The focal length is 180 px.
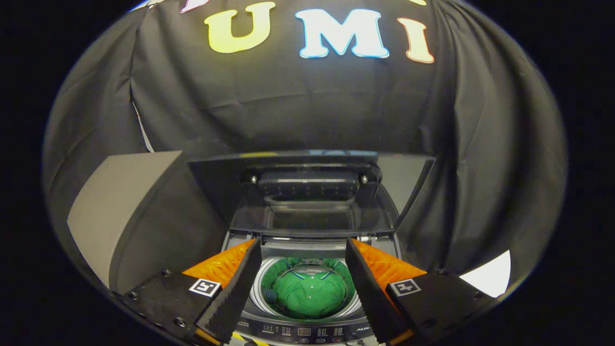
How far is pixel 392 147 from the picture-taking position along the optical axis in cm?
86.8

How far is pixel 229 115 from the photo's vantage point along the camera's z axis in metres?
0.751

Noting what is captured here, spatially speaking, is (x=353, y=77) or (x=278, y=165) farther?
(x=353, y=77)

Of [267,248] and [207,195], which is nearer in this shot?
[207,195]

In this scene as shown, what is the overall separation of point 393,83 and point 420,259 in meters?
1.159

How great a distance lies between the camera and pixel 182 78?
58.2 centimetres

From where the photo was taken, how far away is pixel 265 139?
82.6 centimetres

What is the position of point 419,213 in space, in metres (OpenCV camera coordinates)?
(0.685, 0.284, 0.929)

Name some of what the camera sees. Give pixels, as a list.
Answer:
- steel drum (269, 273)
- grey top-loading washing machine (303, 333)
- green garment (308, 294)
- grey panel (121, 209)

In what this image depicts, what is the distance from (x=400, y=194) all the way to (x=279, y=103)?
2.132ft

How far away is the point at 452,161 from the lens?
65.7cm

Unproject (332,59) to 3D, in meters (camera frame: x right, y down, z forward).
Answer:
(0.102, -0.526, 0.590)

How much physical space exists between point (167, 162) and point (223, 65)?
63.7 centimetres

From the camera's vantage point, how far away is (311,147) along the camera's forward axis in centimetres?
85.0

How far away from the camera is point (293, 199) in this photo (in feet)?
0.933

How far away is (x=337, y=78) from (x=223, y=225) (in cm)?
72.0

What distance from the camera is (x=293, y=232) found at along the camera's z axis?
1.173 ft

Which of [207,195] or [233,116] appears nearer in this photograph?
[207,195]
